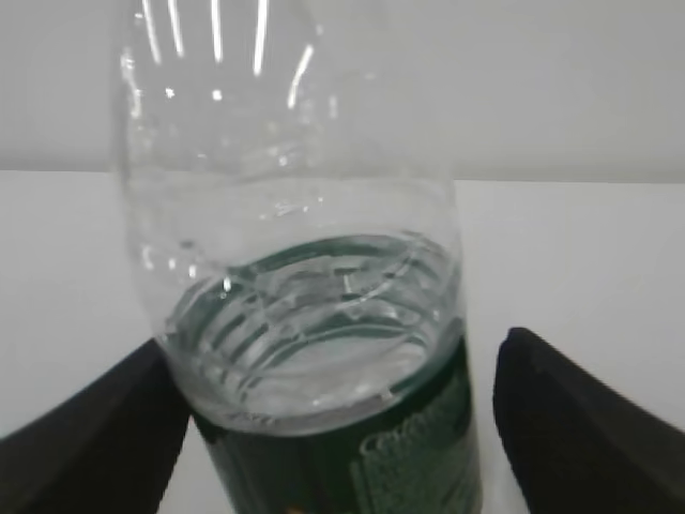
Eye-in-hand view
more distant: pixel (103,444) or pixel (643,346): Pixel (643,346).
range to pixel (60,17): 39.0 cm.
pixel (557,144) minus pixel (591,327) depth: 11.9 cm.
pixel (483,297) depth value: 23.2 cm.
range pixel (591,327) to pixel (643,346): 1.9 cm.
